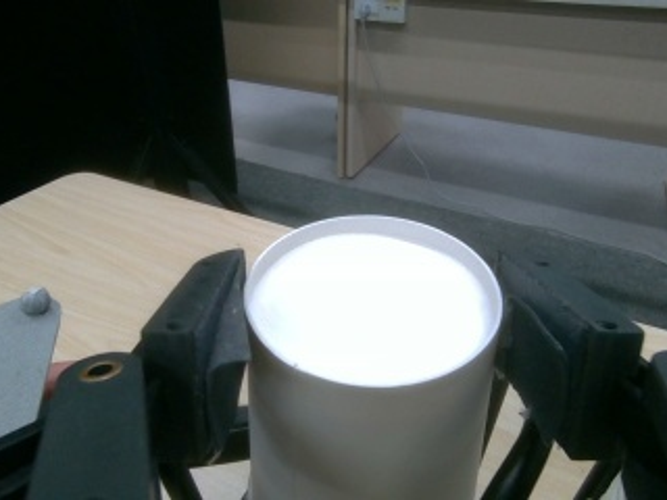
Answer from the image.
(1) Give the depth of the outermost cup seen at <372, 313> relative to the camera. Report lengths in cm. No need to be exact. Write numbers in words.
Solution: Nine centimetres
(2) Need to know the nearer one: the spot at <130, 198> or the spot at <92, 57>.
Solution: The spot at <130, 198>
(3) The spot at <632, 126>: more than 300 centimetres from the lens or not? (yes/no)
Solution: No
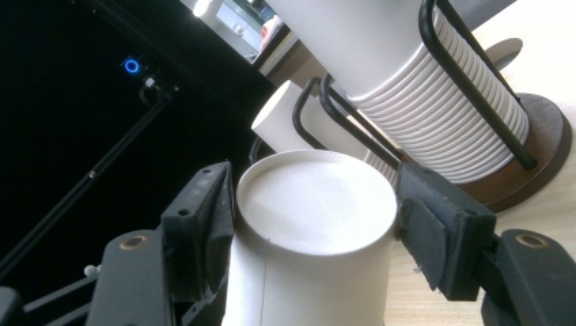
(4) Give the depth of the spot at <148, 213> relative to the camera. Report lengths in cm. No need to be exact. Write numbers in words.
Solution: One hundred thirty-eight centimetres
(5) Need to know the nearer one: the spot at <129, 211> or the spot at <188, 230>.
Solution: The spot at <188, 230>
(6) The spot at <515, 208>: more than 41 centimetres from the lens or not? (yes/no)
Solution: No
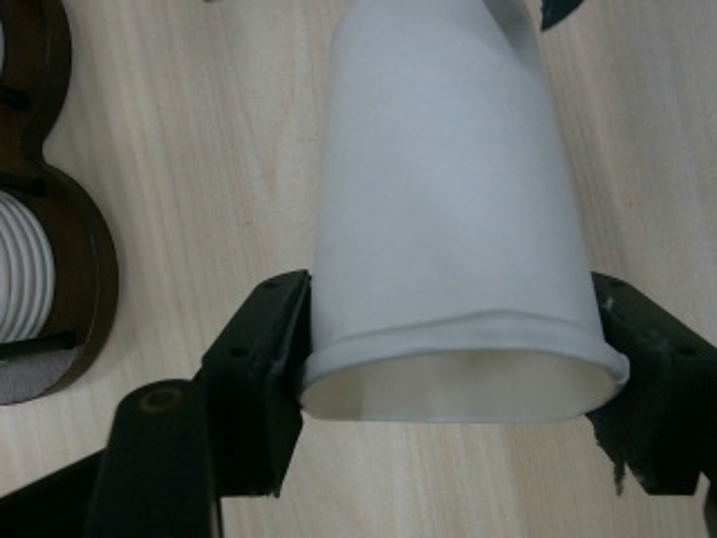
(7) Give the depth of the paper cup seen at <451, 211> relative to the camera. Report lengths in cm. No need to be exact. Write numbers in words.
Solution: Seven centimetres
(8) Need to know the nearer one: the spot at <697, 305> or the spot at <662, 328>.
Solution: The spot at <662, 328>
(9) The spot at <256, 48>: more than 40 centimetres from the lens or not? (yes/no)
Solution: No
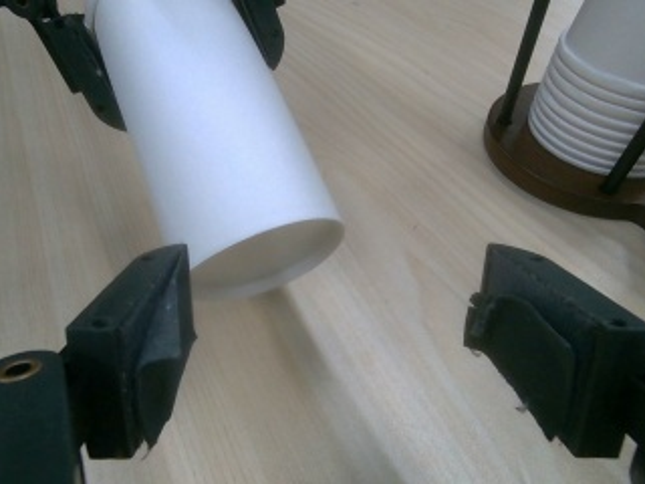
(10) Give the depth of the cup seen at <214, 132> relative to the camera. Report lengths in cm. No need to be exact. Write numbers in words.
Solution: Twelve centimetres
(11) Need to know the nearer one: the spot at <83, 406> or the spot at <329, 101>.
Solution: The spot at <83, 406>
(12) The spot at <595, 208>: more than 30 centimetres from the lens or not? (yes/no)
Solution: No
